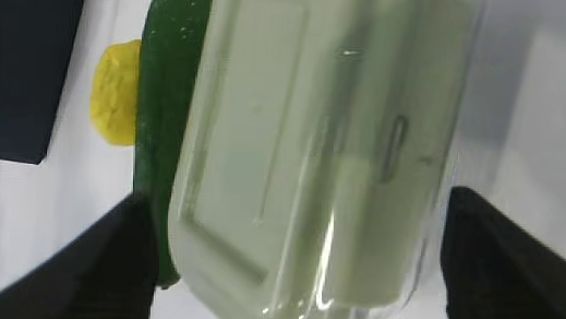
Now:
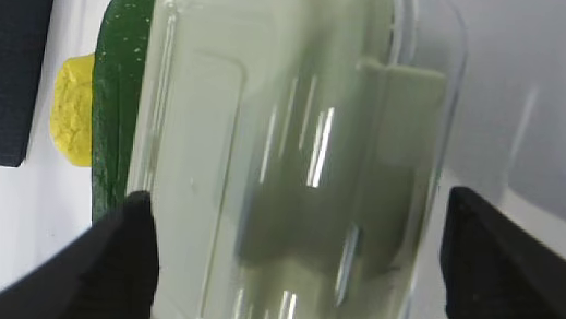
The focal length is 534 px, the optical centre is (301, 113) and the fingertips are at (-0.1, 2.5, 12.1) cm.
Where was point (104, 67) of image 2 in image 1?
[152, 43]
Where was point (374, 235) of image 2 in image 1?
[416, 125]
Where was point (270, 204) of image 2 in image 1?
[329, 106]
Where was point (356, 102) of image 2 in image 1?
[406, 13]
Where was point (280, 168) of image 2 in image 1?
[339, 77]
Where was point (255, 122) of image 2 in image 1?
[314, 44]
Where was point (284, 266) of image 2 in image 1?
[338, 158]
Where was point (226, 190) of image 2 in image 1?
[289, 104]
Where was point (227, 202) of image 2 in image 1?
[290, 114]
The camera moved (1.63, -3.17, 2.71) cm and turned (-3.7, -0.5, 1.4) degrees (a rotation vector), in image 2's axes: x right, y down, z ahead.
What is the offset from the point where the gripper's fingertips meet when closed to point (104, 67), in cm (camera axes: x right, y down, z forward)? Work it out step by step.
Same point in image 1: (152, 43)
Lens distortion: small
Corrected for the turn = (152, 43) rotated by (3.7, 0.5, -1.4) degrees = (153, 11)
Disparity in y = 11 - 67 = -56 px
Pixels from centre = 11 - 113 = -102 px
Depth = (focal length * move down - pixels from centre * move ahead) / disparity = (534 * (-3.17) - (-102) * 2.71) / (-56) = (-1692.78 - (-276.42)) / (-56) = -1416.36 / (-56) = 25.3 cm
Right of the camera = (x - centre x) * depth / focal length = (104 - 301) * 25.3 / 534 = -9.3 cm
Down from the camera = (y - centre y) * depth / focal length = (67 - 113) * 25.3 / 534 = -2.2 cm
Offset = (right, down, depth) - fingertips = (-9.3, -2.2, 25.3) - (-0.1, 2.5, 12.1) = (-9.2, -4.7, 13.2) cm
Would the fingertips close on that exact spot? no
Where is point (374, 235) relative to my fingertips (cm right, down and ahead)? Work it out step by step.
Same point in image 1: (416, 125)
Lens distortion: small
Corrected for the turn = (416, 125) rotated by (3.7, 0.5, -1.4) degrees = (421, 88)
Disparity in y = 88 - 235 = -147 px
Pixels from centre = 88 - 113 = -25 px
Depth = (focal length * move down - pixels from centre * move ahead) / disparity = (534 * (-3.17) - (-25) * 2.71) / (-147) = (-1692.78 - (-67.75)) / (-147) = -1625.03 / (-147) = 11.1 cm
Right of the camera = (x - centre x) * depth / focal length = (374 - 301) * 11.1 / 534 = 1.5 cm
Down from the camera = (y - centre y) * depth / focal length = (235 - 113) * 11.1 / 534 = 2.5 cm
Offset = (right, down, depth) - fingertips = (1.5, 2.5, 11.1) - (-0.1, 2.5, 12.1) = (1.6, 0.0, -1.0) cm
Would the fingertips close on that exact spot? yes
